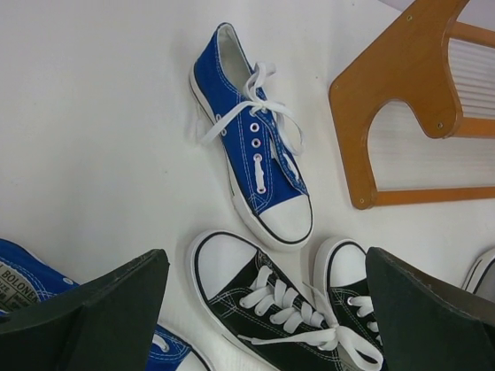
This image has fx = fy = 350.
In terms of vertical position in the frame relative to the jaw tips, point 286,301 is further down.
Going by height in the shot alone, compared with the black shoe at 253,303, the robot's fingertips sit higher.
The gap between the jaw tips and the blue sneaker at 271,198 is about 0.227 m.
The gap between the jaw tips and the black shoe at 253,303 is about 0.189 m.
